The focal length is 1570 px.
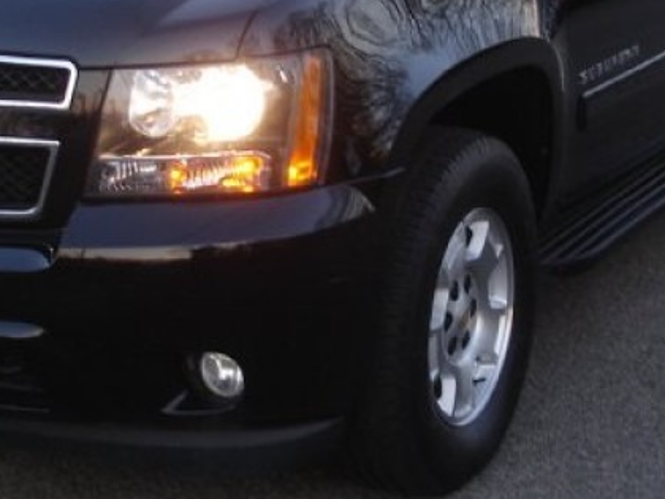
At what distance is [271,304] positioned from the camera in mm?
2998

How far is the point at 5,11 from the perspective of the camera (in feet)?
9.77

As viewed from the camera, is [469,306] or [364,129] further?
[469,306]

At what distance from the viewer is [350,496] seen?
3.65 metres

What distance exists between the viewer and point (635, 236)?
18.7 feet

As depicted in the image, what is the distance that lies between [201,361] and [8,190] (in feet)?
1.65

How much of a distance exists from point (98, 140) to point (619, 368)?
6.72 feet

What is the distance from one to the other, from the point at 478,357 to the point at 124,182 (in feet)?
3.71

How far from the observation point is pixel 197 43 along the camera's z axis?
9.64ft

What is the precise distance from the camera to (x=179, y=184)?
2.98m

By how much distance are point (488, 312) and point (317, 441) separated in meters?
0.71

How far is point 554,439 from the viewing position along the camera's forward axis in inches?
158

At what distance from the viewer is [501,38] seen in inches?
139

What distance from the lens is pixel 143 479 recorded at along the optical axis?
3.72 meters

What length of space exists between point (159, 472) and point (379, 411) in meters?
0.53

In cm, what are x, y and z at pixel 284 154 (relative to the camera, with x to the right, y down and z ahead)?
(-9, -18, 301)

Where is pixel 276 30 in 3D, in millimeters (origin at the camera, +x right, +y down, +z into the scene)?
(-107, -417, 2974)

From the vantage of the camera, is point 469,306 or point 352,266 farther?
point 469,306

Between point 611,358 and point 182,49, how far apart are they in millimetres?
2055

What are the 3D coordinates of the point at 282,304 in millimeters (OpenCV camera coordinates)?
(-95, 105, 3007)
